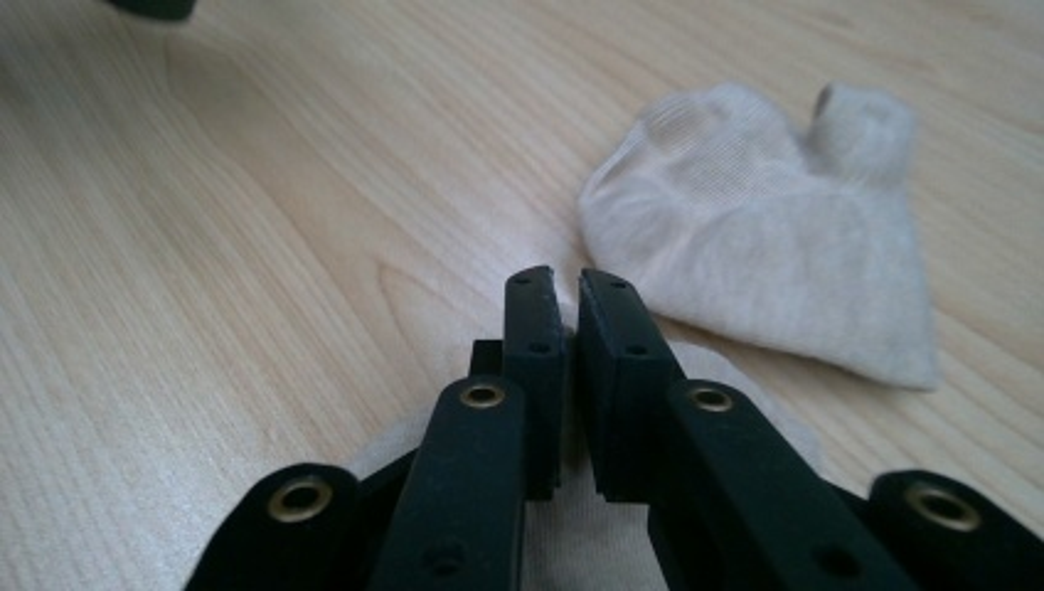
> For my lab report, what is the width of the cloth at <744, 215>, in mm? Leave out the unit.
88
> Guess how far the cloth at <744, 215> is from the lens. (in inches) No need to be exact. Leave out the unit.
5
